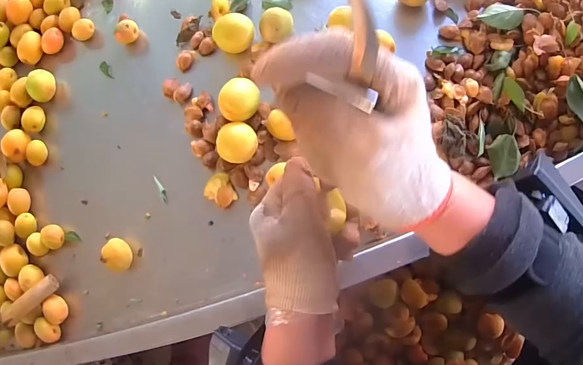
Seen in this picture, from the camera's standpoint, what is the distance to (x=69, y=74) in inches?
19.75

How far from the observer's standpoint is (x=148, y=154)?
18.00 inches

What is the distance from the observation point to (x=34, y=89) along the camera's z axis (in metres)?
0.46

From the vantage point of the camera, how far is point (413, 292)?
1.829ft

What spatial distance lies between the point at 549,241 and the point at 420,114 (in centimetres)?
14.1

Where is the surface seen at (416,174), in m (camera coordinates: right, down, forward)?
(0.065, -0.004, 0.200)

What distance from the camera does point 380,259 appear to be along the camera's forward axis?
1.164 ft

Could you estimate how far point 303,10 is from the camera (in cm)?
47.1

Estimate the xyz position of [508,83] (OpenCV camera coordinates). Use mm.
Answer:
(234, -107, 373)

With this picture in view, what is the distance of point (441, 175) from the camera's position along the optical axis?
22.1 cm

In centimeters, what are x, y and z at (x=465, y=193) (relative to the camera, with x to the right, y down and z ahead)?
(10.5, 0.8, 22.4)

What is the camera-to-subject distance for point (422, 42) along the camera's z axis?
468mm

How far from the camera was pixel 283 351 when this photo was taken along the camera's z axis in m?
0.28
